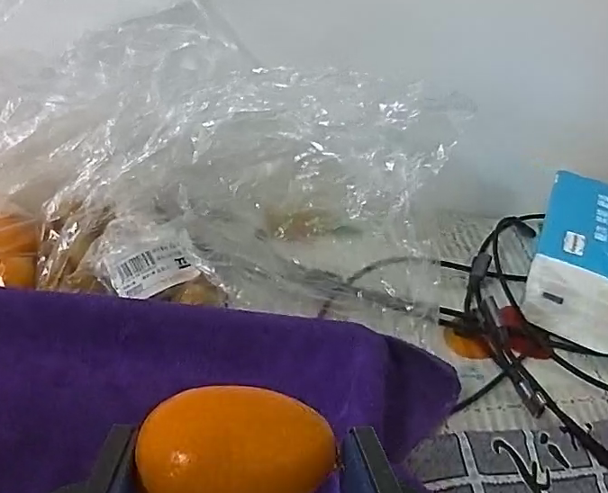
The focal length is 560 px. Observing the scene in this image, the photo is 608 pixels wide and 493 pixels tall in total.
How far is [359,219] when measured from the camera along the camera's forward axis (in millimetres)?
375

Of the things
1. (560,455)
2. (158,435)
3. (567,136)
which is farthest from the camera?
(567,136)

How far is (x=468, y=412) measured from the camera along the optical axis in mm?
298

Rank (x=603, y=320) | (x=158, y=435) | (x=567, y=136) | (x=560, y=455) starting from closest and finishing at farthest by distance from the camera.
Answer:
1. (x=158, y=435)
2. (x=560, y=455)
3. (x=603, y=320)
4. (x=567, y=136)

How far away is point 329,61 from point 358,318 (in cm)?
18.7

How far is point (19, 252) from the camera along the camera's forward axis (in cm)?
34.3

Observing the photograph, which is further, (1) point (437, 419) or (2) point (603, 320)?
(2) point (603, 320)

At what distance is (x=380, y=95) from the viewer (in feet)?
1.003

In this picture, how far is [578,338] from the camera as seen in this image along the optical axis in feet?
1.126

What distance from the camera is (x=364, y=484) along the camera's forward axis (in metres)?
0.093

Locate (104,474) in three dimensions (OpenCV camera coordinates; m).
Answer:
(-0.035, 0.041, 0.089)

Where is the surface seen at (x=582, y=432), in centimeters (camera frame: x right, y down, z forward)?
(16.7, 10.4, 28.5)

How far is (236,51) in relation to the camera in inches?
13.96

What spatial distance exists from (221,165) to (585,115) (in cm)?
31.6

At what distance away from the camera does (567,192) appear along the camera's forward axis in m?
0.402

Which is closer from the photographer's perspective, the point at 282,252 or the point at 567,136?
the point at 282,252

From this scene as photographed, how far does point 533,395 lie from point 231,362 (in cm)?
17.9

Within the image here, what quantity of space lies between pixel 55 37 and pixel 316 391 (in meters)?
0.293

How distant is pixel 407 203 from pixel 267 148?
3.92 inches

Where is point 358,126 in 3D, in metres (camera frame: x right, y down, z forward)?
(0.031, -0.068, 0.306)

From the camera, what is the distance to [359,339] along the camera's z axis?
29.1 cm

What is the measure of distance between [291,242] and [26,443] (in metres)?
0.208

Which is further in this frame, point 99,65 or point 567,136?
point 567,136
